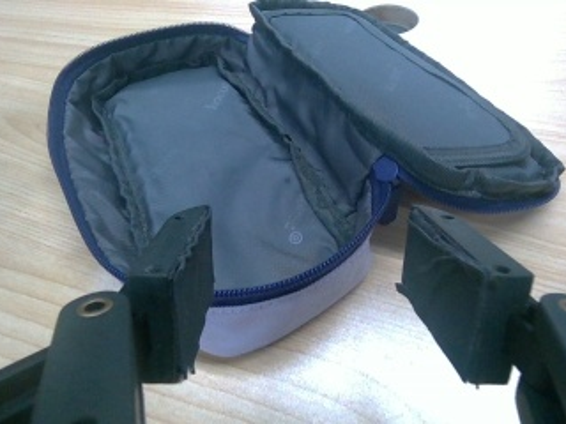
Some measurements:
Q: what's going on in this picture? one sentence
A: an open, empty-looking zippered pouch with a gray lining sits on a light wood-grain surface, with dark gripper fingers in front of it.
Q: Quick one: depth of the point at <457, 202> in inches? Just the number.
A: 6.3
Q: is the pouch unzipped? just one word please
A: yes
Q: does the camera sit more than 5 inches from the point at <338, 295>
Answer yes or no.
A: Yes.
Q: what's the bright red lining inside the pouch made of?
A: the lining isn't red, it's gray, and it looks like fabric.
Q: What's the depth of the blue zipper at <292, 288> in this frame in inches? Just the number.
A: 5.4
